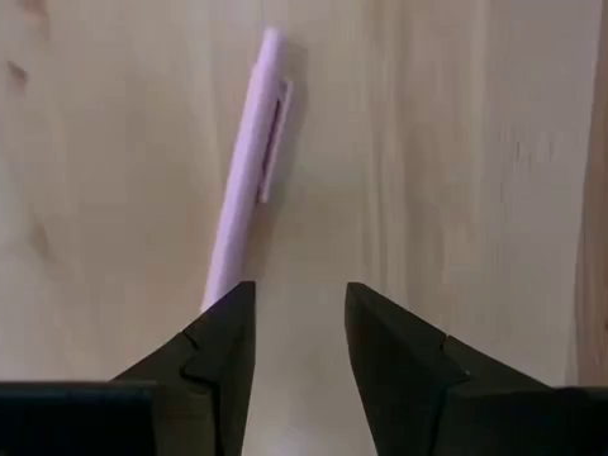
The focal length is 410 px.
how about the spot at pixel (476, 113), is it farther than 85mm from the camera yep
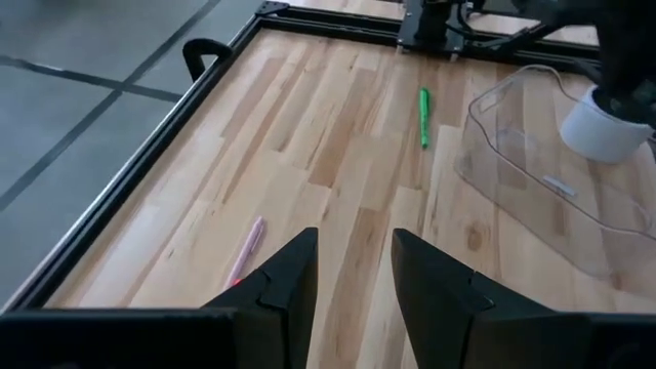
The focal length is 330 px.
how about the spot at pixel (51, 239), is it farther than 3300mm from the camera nope
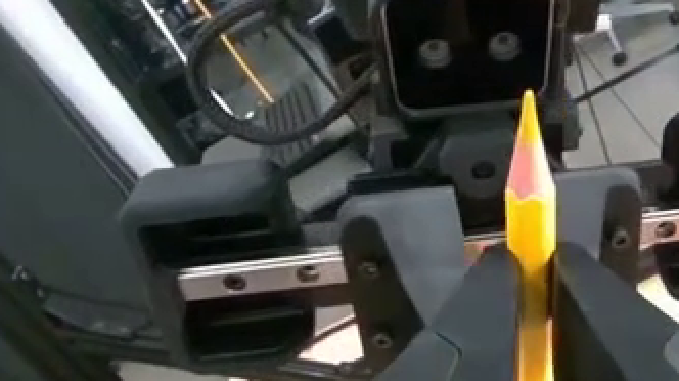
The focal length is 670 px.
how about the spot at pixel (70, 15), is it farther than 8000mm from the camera nope
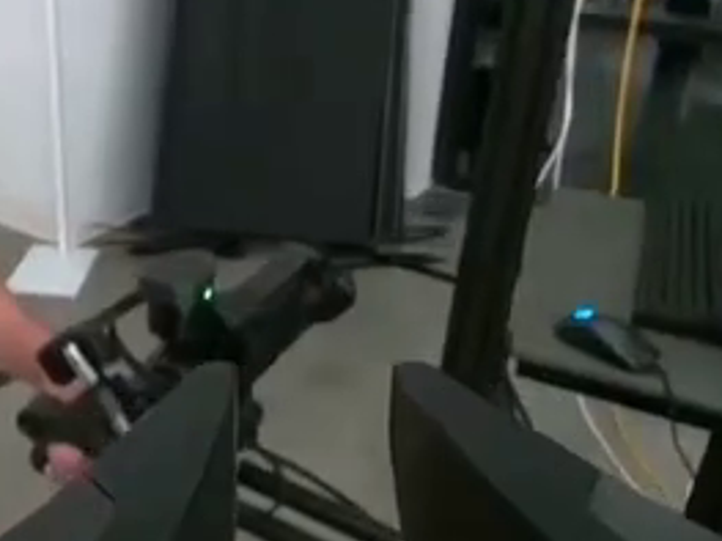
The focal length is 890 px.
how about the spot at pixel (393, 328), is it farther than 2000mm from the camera yep
